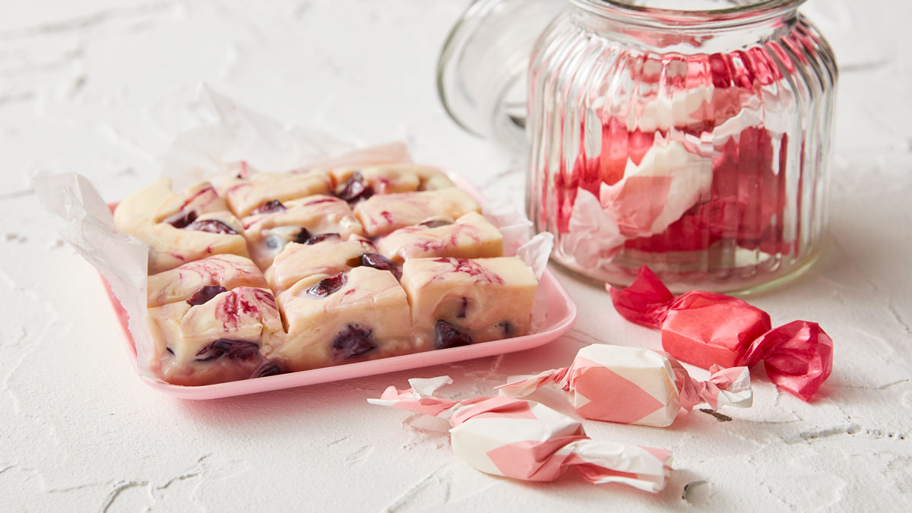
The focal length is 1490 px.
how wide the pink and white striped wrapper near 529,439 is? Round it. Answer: 0.02 m
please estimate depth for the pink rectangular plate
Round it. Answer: 0.42 m
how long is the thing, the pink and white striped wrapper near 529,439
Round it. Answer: 0.08 m
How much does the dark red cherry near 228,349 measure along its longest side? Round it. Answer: 0.02 m
